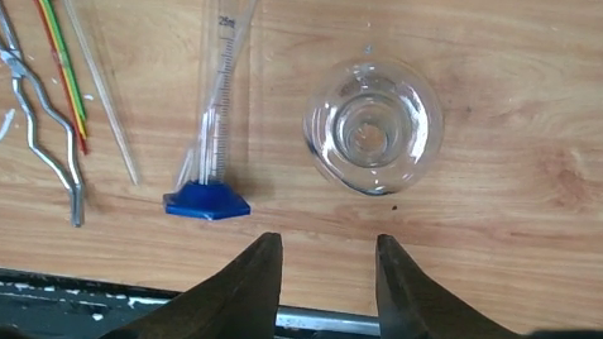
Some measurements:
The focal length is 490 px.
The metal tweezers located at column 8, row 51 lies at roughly 33 cm from the camera.
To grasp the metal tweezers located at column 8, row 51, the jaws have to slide left.
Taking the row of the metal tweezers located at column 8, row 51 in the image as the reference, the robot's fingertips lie below it.
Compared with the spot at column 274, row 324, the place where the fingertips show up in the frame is higher.
